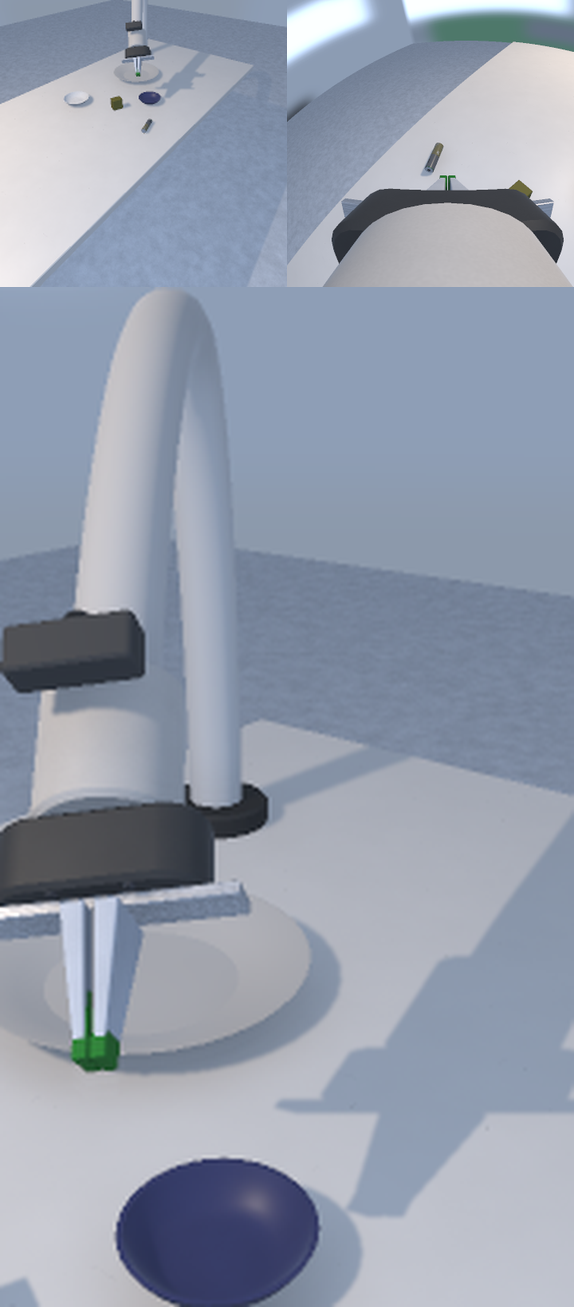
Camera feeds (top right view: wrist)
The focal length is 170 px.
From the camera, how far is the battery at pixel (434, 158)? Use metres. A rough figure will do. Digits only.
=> 0.34
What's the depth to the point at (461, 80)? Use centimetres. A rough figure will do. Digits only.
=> 225
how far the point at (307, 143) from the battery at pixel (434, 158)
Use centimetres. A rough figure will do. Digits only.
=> 249
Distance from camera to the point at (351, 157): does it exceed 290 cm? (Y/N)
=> N
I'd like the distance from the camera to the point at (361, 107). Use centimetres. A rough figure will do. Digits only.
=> 237
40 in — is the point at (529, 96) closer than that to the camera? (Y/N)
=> Y
